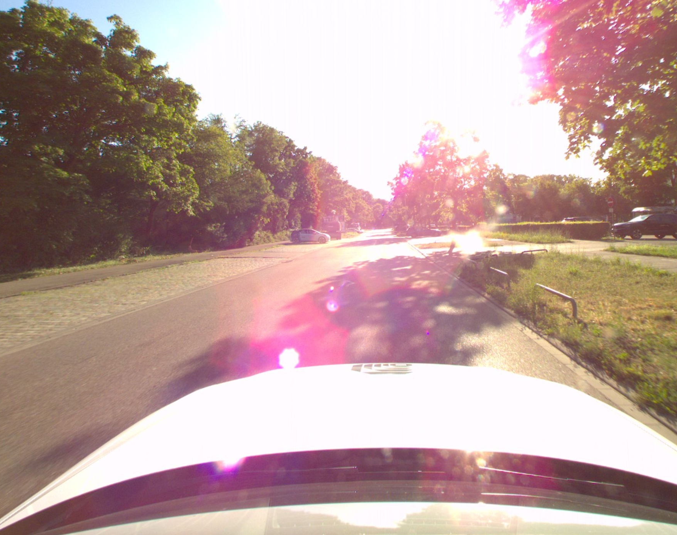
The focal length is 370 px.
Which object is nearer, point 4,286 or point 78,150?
point 4,286

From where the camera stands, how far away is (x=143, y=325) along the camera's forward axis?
700 centimetres

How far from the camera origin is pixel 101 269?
680 inches

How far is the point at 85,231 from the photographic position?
1830 cm

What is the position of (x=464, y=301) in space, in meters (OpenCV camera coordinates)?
(2.55, 0.65, 7.37)

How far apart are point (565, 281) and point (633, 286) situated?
137cm

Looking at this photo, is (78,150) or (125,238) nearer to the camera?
(78,150)

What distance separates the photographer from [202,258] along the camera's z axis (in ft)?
74.0

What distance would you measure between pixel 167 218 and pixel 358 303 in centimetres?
2820

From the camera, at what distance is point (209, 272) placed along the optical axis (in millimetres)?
15540

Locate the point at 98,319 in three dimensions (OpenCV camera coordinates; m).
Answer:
(-4.46, 0.93, 7.75)

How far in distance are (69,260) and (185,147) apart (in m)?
8.41

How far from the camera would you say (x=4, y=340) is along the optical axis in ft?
21.7

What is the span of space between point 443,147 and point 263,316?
2279cm

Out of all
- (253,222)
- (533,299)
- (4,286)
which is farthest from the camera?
(253,222)

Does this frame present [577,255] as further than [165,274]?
No

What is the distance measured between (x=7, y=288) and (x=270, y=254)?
13873 mm

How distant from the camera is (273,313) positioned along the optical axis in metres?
6.93

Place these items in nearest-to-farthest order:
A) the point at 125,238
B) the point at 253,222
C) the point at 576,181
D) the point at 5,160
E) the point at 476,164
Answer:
the point at 5,160 → the point at 125,238 → the point at 476,164 → the point at 253,222 → the point at 576,181

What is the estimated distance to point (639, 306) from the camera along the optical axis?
5.73 m

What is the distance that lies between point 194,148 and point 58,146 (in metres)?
11.6

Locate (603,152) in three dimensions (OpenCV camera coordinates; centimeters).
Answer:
(440, -187, 557)

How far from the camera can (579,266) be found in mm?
10941
